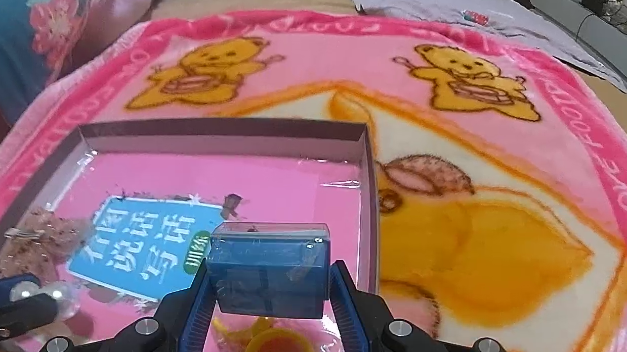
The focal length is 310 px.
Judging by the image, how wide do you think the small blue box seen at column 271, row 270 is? About 4.2 cm across.
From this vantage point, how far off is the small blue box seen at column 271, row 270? Roughly 10.0 cm from the viewpoint.
